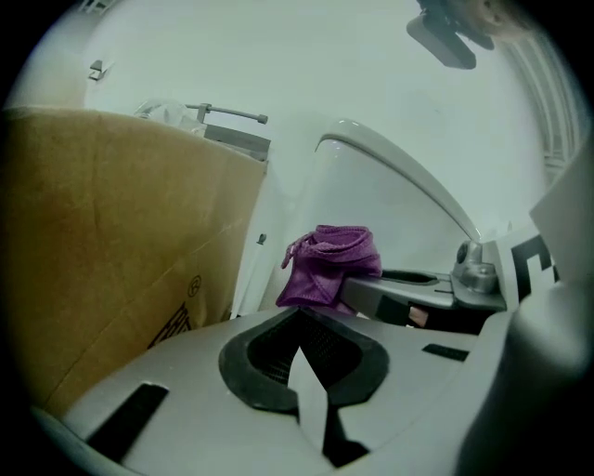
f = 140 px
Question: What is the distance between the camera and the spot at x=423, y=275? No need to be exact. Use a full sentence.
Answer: The photo places the spot at x=423, y=275 at a depth of 10cm.

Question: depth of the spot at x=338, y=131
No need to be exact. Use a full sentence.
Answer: The camera depth at the spot at x=338, y=131 is 12cm.

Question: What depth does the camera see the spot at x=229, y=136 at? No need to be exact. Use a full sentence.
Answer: The estimated depth of the spot at x=229, y=136 from the camera is 28cm.

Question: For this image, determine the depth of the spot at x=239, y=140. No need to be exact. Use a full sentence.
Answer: The camera sees the spot at x=239, y=140 at a depth of 29cm.

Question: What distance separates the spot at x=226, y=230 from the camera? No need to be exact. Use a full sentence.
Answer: From the look of it, the spot at x=226, y=230 is 23cm from the camera.

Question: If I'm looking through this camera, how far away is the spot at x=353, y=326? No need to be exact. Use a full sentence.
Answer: The camera sees the spot at x=353, y=326 at a depth of 7cm.

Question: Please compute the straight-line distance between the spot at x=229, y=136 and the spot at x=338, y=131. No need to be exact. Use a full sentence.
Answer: A straight line from the spot at x=229, y=136 to the spot at x=338, y=131 would be 31cm long.

